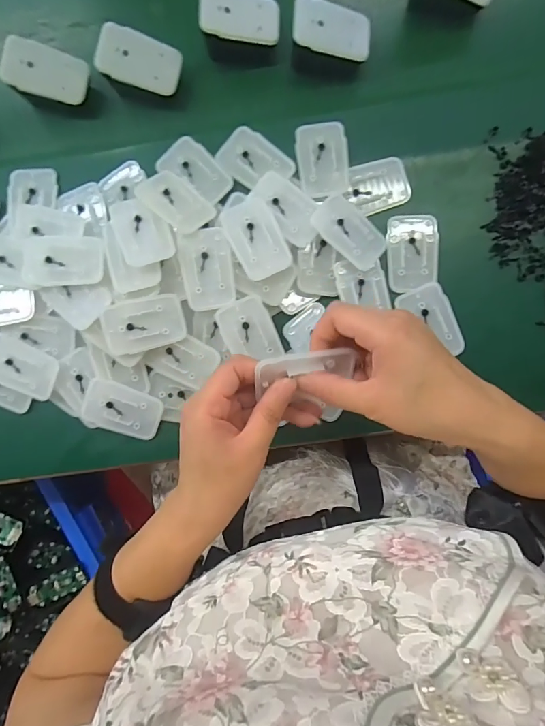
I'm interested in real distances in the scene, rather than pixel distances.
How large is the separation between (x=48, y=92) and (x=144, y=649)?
43.1 centimetres

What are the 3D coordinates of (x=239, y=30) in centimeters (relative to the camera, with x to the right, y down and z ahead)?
(-2.8, -28.3, 34.1)

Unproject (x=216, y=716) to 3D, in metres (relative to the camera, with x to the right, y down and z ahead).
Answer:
(-0.023, 0.144, 0.162)

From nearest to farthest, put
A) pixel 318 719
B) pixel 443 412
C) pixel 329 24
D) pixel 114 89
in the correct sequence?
1. pixel 318 719
2. pixel 443 412
3. pixel 329 24
4. pixel 114 89

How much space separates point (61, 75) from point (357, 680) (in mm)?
487

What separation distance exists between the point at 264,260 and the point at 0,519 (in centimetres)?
46.6

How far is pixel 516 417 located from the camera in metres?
0.234

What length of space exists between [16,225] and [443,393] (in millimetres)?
382

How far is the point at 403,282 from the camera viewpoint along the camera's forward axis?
363 millimetres

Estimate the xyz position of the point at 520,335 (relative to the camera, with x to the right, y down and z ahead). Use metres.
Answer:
(0.227, -0.025, 0.365)

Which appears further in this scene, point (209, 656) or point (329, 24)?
point (329, 24)

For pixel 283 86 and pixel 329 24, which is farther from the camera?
pixel 283 86

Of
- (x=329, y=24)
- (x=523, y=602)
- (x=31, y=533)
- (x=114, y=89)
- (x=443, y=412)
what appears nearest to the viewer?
(x=523, y=602)

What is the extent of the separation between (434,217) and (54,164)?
358 mm

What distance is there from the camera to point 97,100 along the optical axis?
0.383 metres

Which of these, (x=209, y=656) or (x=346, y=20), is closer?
(x=209, y=656)

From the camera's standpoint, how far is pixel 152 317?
350mm

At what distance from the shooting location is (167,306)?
349mm

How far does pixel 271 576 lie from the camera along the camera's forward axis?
0.224 m

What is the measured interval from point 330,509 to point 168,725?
204 millimetres

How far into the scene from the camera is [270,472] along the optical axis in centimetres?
42.1

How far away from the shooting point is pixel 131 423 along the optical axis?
370 mm

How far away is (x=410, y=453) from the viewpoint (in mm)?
474
